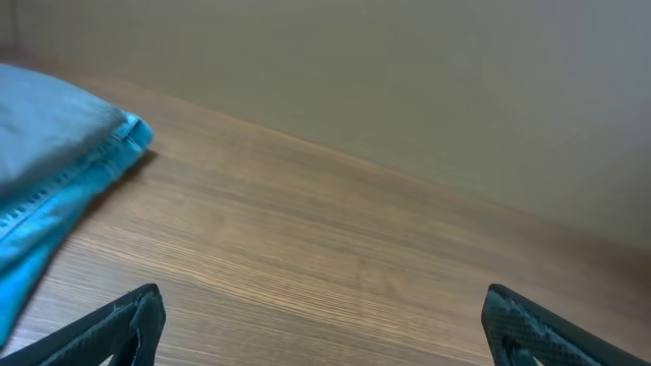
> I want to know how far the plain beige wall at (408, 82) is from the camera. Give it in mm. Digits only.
556
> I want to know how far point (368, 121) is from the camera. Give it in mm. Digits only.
595
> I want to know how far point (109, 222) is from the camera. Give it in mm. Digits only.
310
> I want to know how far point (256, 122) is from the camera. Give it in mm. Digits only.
605
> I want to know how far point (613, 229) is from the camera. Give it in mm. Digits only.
694
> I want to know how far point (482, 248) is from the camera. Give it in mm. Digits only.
501
